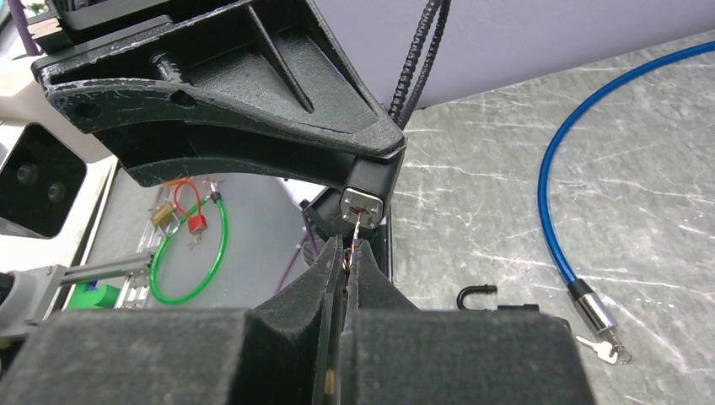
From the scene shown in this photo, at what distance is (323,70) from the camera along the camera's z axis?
0.477 feet

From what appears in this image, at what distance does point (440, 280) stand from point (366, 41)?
0.41 m

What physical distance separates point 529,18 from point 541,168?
246 mm

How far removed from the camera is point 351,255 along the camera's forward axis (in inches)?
4.78

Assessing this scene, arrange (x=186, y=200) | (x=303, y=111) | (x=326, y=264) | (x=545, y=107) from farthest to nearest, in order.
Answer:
1. (x=186, y=200)
2. (x=545, y=107)
3. (x=303, y=111)
4. (x=326, y=264)

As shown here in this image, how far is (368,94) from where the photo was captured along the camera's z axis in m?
0.14

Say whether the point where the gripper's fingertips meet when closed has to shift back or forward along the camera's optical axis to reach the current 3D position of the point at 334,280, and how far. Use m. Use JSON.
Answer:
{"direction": "back", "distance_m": 0.051}

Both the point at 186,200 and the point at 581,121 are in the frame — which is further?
the point at 186,200

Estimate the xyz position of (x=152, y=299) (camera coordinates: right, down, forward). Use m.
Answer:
(-0.415, 0.194, 0.710)

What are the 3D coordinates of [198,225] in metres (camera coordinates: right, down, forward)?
(-0.338, 0.051, 0.744)

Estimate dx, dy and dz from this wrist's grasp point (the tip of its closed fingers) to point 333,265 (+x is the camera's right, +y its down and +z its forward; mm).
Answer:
(-3, 1, -39)

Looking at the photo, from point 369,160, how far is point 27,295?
3.211 ft

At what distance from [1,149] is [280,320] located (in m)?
0.15

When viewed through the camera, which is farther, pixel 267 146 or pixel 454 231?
pixel 454 231

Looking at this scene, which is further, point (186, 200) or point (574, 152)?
point (186, 200)

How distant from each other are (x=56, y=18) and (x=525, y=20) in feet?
2.06

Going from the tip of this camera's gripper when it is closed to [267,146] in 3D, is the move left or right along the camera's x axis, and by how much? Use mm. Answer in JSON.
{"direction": "left", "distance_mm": 39}

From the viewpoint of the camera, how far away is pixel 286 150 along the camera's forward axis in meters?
0.17

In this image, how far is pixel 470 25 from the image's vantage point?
592 millimetres

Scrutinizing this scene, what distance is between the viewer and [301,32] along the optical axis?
152 mm

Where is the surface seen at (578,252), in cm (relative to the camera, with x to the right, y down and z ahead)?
(27.5, 6.6, 46.6)

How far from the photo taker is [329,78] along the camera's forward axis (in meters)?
0.14

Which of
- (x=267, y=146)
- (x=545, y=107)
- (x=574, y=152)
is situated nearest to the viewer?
(x=267, y=146)

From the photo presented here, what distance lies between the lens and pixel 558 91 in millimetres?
604

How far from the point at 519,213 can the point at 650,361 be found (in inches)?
8.73

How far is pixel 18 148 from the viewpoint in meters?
0.14

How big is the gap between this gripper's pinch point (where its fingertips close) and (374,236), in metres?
0.44
